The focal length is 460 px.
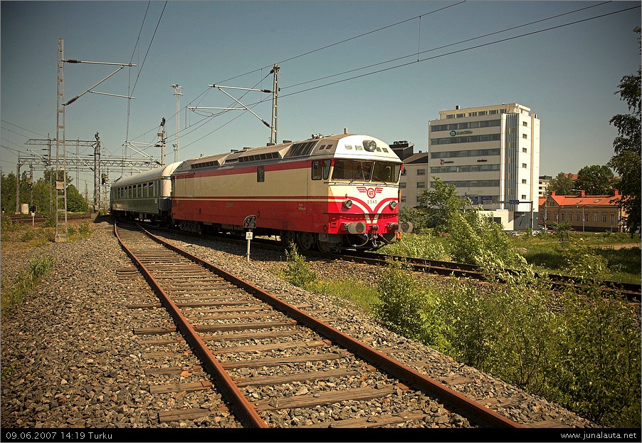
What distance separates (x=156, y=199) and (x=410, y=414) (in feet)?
92.3

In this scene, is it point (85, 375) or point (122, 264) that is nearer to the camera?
point (85, 375)

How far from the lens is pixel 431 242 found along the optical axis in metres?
21.4

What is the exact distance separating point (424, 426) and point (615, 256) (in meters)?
15.9

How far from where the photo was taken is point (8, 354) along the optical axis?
618cm

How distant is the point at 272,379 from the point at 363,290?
576 cm

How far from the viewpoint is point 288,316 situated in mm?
7867

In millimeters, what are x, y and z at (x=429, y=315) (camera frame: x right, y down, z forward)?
(1841, 1600, 7824)

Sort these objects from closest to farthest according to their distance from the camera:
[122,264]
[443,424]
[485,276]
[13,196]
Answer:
[443,424]
[485,276]
[122,264]
[13,196]

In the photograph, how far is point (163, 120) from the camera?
3978cm

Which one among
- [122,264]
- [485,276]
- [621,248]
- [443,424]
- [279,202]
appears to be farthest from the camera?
[621,248]

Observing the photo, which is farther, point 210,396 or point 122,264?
point 122,264

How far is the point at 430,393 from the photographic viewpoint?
4.73 meters

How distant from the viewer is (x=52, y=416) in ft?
14.2

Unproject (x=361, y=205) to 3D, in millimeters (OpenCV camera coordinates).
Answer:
(1317, -515, 14844)

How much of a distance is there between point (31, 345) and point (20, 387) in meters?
1.64

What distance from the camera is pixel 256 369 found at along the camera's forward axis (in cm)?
541

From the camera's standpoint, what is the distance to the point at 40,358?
5840mm

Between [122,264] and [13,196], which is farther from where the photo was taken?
[13,196]

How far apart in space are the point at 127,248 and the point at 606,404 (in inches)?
665

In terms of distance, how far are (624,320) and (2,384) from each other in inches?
292

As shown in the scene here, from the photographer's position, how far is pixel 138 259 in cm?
1441

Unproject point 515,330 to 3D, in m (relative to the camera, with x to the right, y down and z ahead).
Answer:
(2.68, 1.49, 6.35)
